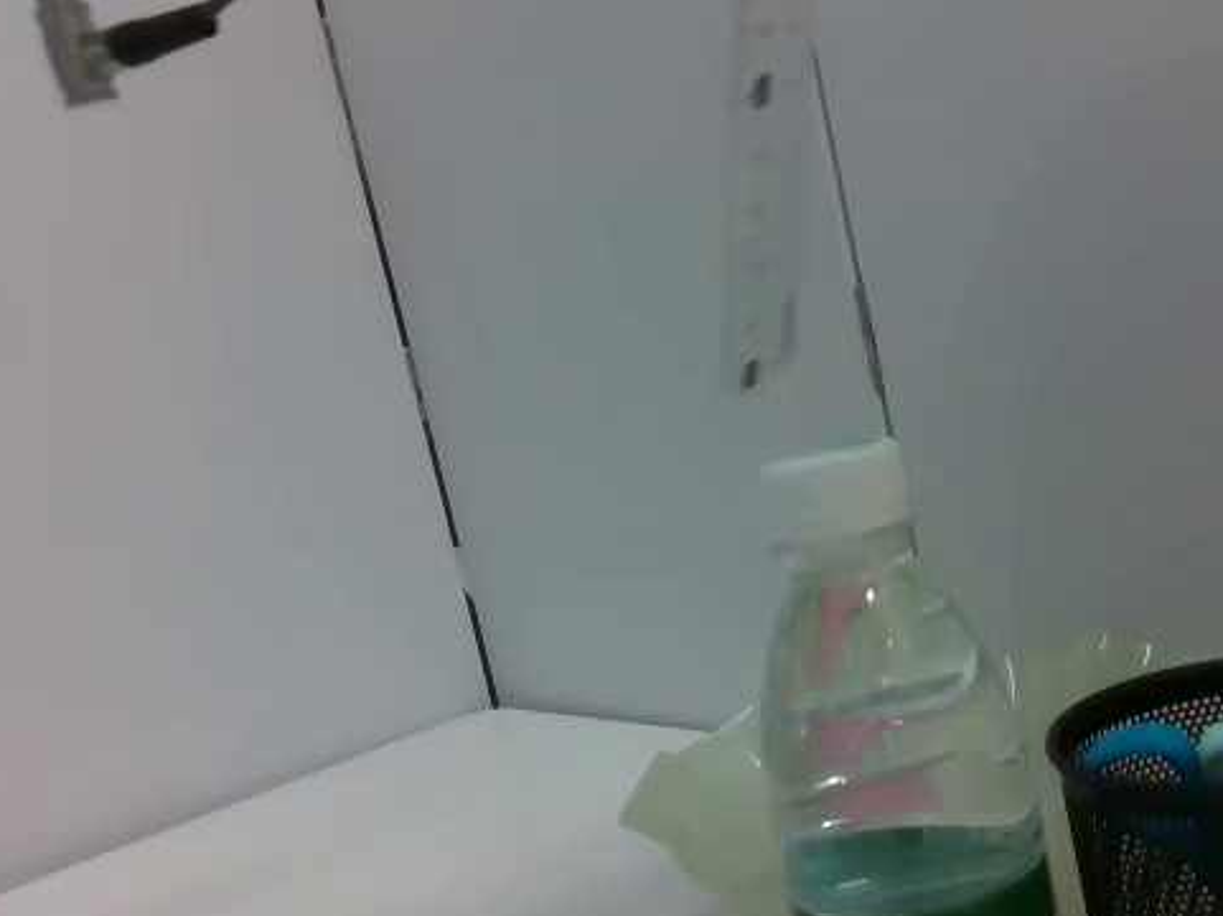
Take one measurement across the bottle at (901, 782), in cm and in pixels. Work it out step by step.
True size ≈ 5.7 cm
Edges: (774, 806), (1029, 759)
Size in the image = √((1029 - 774)² + (806 - 759)²) = 259 px
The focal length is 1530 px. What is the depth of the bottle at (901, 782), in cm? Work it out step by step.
Depth = focal length · true size / size in the image = 1530 · 5.7 / 259 = 33.7 cm
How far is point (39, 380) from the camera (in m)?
0.82
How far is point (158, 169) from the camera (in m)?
0.85
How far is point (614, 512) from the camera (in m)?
0.82
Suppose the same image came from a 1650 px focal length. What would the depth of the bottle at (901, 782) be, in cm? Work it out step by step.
Depth = focal length · true size / size in the image = 1650 · 5.7 / 259 = 36.3 cm
